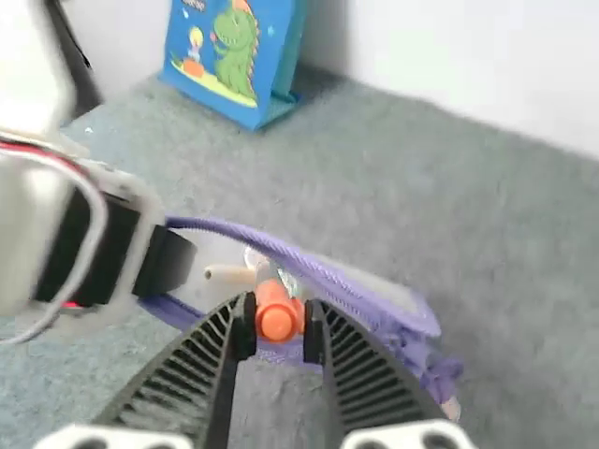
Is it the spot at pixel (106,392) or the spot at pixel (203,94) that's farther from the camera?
the spot at pixel (203,94)
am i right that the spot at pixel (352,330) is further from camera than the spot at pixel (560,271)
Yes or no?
no
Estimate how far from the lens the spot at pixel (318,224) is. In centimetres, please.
39.5 centimeters
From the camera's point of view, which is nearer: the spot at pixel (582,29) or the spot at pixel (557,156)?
the spot at pixel (582,29)
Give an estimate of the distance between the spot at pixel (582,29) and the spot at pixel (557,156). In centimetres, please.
11.7 centimeters
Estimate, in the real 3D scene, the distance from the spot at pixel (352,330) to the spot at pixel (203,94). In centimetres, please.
47.0 centimeters
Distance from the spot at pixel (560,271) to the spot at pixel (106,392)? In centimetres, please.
36.1 centimeters
